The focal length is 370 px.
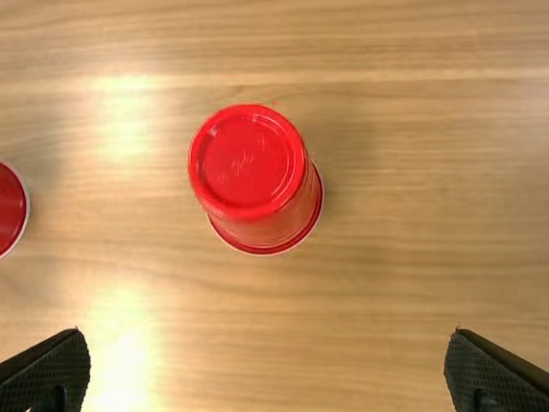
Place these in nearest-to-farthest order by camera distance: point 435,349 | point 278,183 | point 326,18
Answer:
1. point 278,183
2. point 435,349
3. point 326,18

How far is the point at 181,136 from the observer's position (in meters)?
0.316

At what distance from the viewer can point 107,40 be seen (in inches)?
13.06

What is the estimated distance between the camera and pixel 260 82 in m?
0.318

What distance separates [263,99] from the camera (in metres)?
0.316

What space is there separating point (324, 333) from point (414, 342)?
68mm

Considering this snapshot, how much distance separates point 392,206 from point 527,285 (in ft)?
0.386

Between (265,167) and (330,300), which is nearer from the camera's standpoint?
(265,167)

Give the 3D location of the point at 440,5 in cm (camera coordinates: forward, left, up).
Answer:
(31.8, -13.9, 16.9)

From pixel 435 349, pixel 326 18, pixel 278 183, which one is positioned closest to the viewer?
pixel 278 183

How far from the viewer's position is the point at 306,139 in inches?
12.19

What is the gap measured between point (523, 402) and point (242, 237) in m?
0.189

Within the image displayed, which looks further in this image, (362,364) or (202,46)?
(202,46)

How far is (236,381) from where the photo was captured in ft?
0.945

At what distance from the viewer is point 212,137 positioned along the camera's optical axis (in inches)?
7.72

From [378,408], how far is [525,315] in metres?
0.132

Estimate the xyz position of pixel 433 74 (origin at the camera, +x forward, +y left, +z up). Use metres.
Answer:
(0.311, -0.131, 0.109)

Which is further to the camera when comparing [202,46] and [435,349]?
[202,46]

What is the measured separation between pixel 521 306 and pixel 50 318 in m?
0.377

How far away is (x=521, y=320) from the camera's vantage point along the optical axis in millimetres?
283

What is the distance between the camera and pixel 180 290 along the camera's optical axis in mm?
300

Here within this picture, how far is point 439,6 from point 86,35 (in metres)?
0.309

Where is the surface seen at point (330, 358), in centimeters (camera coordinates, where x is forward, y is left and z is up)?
(28.7, -4.3, -11.9)
